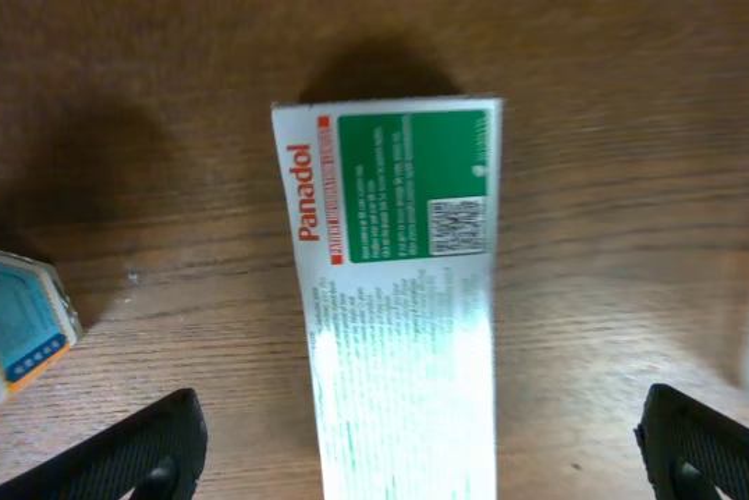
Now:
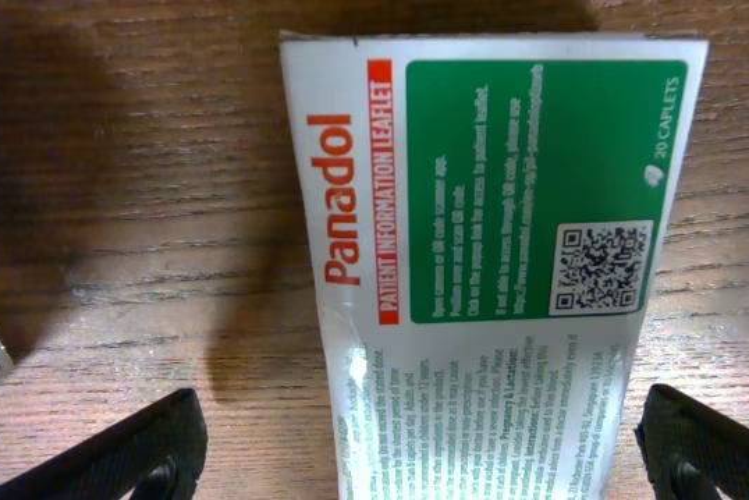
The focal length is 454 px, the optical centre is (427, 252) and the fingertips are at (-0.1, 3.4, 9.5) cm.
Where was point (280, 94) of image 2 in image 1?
[270, 137]
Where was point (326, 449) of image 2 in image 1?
[305, 393]
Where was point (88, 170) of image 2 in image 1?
[144, 191]
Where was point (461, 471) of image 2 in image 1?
[391, 367]
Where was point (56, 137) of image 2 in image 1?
[126, 171]
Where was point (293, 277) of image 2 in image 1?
[278, 259]
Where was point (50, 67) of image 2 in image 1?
[127, 129]
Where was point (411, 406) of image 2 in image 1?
[354, 319]
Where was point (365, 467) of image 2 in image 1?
[328, 366]
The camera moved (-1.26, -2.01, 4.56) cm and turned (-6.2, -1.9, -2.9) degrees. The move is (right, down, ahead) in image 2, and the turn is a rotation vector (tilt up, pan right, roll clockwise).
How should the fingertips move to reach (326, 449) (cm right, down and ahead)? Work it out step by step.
In image 1: (305, 393)
Lens distortion: small
Without the rotation = (305, 393) rotated by (6.2, 1.9, 2.9) degrees = (318, 334)
Parallax in y = 334 - 449 = -115 px
Pixels from centre = 334 - 252 = 82 px
Depth = (focal length * move down - pixels from centre * move ahead) / parallax = (454 * (-2.01) - 82 * 4.56) / (-115) = (-912.54 - 373.92) / (-115) = -1286.46 / (-115) = 11.2 cm
Right of the camera = (x - centre x) * depth / focal length = (326 - 427) * 11.2 / 454 = -2.5 cm
Down from the camera = (y - centre y) * depth / focal length = (449 - 252) * 11.2 / 454 = 4.9 cm
Offset = (right, down, depth) - fingertips = (-2.5, 4.9, 11.2) - (-0.1, 3.4, 9.5) = (-2.4, 1.5, 1.7) cm
Between the fingers? no
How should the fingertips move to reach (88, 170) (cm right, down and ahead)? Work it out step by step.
In image 1: (144, 191)
Lens distortion: small
Without the rotation = (144, 191) rotated by (6.2, 1.9, 2.9) degrees = (163, 128)
Parallax in x = 163 - 88 = 75 px
Pixels from centre = 163 - 427 = -264 px
Depth = (focal length * move right - pixels from centre * move ahead) / parallax = (454 * (-1.26) - (-264) * 4.56) / 75 = (-572.04 - (-1203.84)) / 75 = 631.8 / 75 = 8.4 cm
Right of the camera = (x - centre x) * depth / focal length = (88 - 427) * 8.4 / 454 = -6.3 cm
Down from the camera = (y - centre y) * depth / focal length = (170 - 252) * 8.4 / 454 = -1.5 cm
Offset = (right, down, depth) - fingertips = (-6.3, -1.5, 8.4) - (-0.1, 3.4, 9.5) = (-6.2, -4.9, -1.1) cm
Between the fingers? no
